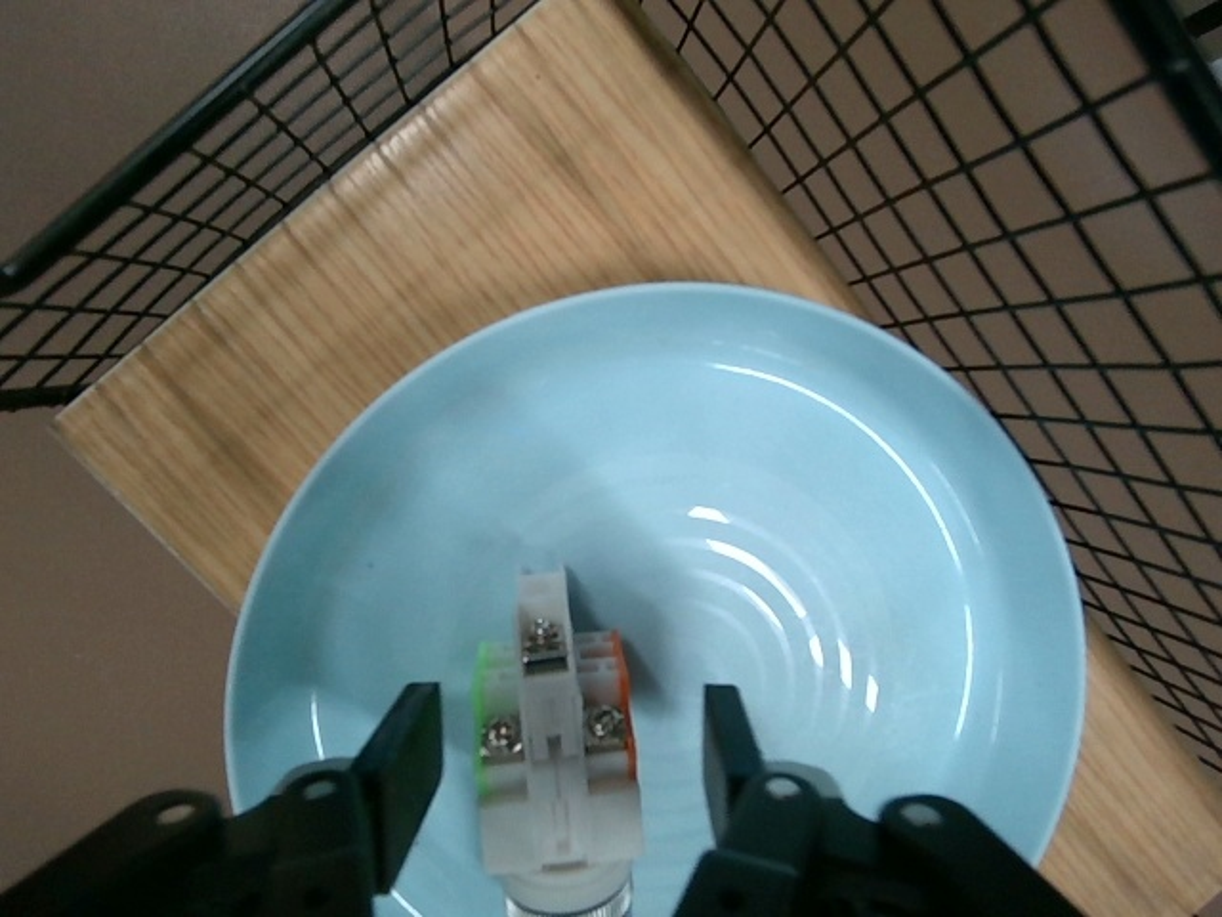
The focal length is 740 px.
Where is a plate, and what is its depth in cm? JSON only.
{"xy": [766, 491], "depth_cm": 16.6}
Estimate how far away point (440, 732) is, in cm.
15.8
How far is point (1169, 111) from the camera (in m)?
0.087
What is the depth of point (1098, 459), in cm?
15.0
